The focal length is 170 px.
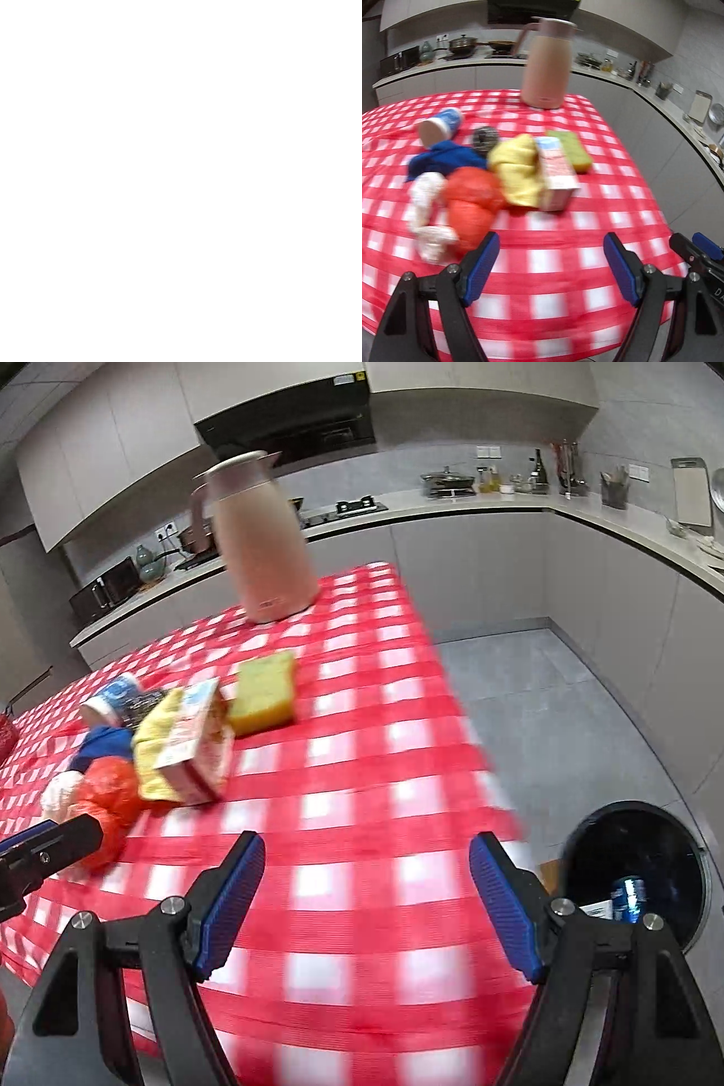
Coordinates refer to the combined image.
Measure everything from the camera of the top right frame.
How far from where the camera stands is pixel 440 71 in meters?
1.18

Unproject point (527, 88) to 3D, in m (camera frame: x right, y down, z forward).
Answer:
(-0.046, -0.256, 0.424)

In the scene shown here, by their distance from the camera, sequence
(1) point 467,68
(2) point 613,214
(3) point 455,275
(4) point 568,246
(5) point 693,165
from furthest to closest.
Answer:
(1) point 467,68 → (5) point 693,165 → (2) point 613,214 → (4) point 568,246 → (3) point 455,275

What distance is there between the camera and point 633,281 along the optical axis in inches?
2.54

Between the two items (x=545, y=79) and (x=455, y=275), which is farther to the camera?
(x=545, y=79)

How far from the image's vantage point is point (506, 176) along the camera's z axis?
0.22 m

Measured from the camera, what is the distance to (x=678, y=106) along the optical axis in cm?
142.8

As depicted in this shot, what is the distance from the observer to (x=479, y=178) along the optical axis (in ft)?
0.64

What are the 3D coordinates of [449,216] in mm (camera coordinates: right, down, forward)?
(-105, 39, 168)

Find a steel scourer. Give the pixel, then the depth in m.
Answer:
[484, 136], 0.252 m

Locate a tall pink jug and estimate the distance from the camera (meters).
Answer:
(546,64), 0.355 meters

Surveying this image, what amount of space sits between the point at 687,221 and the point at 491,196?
1464 mm

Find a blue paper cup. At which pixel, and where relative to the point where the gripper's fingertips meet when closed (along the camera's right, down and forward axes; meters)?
(440, 128), offset (-0.184, -0.136, 0.121)

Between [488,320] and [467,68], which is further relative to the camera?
[467,68]

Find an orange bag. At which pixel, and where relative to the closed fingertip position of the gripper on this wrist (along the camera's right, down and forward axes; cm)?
(471,194), offset (-8.5, -2.6, 5.2)

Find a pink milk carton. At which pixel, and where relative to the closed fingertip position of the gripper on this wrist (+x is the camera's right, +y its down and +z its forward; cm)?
(555, 173), offset (1.2, -5.2, 9.2)

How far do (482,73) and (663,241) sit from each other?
1.74 metres

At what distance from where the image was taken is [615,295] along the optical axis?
0.545 ft

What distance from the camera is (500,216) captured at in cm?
22.0

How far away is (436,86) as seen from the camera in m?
1.28

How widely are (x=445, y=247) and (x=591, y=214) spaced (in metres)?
0.20

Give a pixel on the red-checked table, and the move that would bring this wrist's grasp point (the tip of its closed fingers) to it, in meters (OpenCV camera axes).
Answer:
(554, 278), offset (0.009, 0.073, 0.048)

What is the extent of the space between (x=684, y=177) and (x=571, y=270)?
1.39 m
